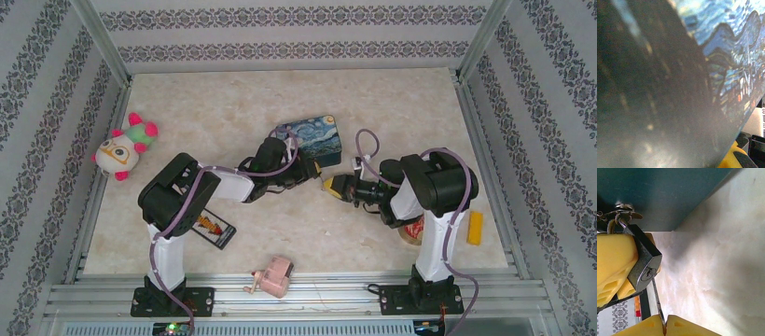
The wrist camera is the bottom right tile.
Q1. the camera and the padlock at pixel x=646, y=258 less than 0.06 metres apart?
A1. No

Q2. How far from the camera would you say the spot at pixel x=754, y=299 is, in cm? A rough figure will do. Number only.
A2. 8

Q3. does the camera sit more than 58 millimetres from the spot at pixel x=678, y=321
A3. Yes

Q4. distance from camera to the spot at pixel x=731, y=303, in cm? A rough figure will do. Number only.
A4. 9

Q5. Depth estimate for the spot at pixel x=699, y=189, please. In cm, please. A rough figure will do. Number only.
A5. 10

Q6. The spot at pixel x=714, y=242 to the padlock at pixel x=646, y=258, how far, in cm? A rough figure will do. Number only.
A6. 4

